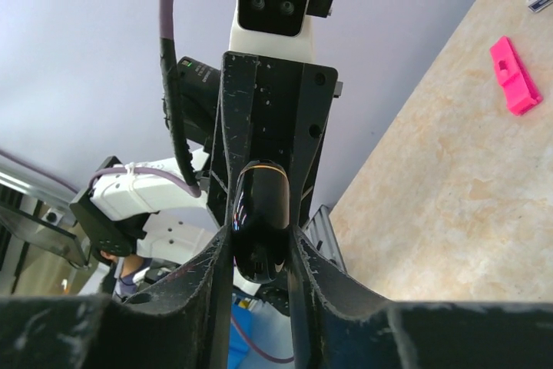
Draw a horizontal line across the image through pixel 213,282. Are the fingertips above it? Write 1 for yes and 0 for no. 1
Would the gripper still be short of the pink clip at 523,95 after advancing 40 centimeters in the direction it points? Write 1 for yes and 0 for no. 0
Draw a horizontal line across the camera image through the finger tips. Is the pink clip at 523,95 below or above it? above
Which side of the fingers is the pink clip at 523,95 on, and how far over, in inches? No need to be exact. right 12 inches
